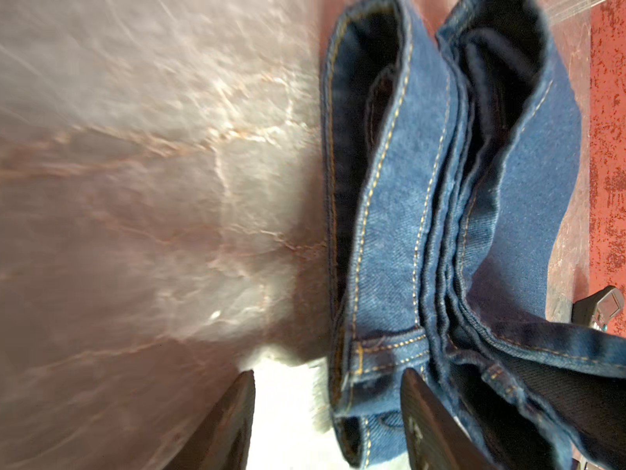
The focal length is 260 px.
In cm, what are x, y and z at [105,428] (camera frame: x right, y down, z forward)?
(-6.0, 5.2, 8.0)

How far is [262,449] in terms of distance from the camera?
107 mm

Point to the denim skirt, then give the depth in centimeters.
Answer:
(434, 227), 11.6 centimeters

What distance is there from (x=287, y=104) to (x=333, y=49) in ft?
0.099

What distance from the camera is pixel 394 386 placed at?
0.324ft

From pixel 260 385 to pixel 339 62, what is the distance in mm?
130

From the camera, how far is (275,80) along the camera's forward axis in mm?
108

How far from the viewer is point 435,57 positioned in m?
0.095

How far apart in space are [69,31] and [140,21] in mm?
18

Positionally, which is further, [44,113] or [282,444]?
[282,444]

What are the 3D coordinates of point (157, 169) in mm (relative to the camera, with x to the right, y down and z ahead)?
(-49, -19, 86)

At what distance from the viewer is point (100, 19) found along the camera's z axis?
0.078 m

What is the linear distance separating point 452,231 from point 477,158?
0.034m

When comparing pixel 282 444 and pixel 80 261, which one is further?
pixel 282 444

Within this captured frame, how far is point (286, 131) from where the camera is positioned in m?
0.111

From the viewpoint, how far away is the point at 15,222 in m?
0.070

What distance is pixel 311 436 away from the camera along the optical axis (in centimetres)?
12.0
